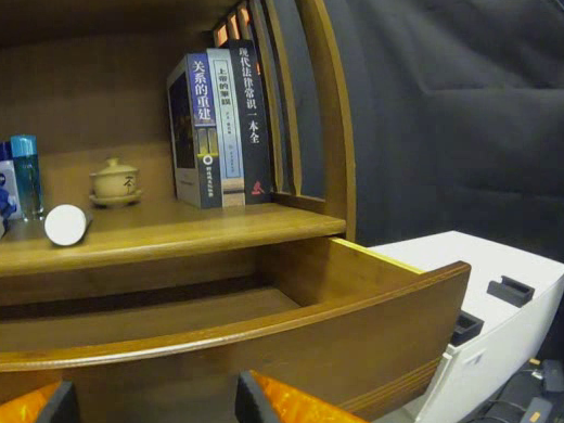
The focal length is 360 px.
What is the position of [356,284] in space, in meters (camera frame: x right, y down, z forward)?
(0.077, 0.078, 0.341)

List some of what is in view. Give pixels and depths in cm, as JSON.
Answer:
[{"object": "white cylinder", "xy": [66, 226], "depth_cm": 27.3}, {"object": "small lidded pot", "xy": [115, 182], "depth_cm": 50.7}, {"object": "countertop", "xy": [163, 234], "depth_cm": 32.6}, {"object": "cabinet", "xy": [76, 56], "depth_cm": 52.7}]

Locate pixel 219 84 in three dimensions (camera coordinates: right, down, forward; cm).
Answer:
(-7.4, -20.6, 46.8)

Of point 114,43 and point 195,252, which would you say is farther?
point 114,43

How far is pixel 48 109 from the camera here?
0.517 meters

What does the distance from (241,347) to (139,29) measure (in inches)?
26.32

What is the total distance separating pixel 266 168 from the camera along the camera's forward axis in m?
0.512

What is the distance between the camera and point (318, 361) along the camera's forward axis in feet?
0.533

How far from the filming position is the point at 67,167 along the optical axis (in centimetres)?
54.9

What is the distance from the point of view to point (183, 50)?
622 mm

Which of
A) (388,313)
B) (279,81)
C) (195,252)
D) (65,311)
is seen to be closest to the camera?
(388,313)

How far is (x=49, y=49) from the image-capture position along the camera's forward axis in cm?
49.9

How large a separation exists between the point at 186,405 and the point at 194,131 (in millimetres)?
409

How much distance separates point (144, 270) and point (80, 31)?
51.3 cm

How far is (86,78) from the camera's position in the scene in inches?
21.36

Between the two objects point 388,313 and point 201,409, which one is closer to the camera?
point 201,409

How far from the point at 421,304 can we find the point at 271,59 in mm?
427

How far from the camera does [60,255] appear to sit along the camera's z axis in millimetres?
253
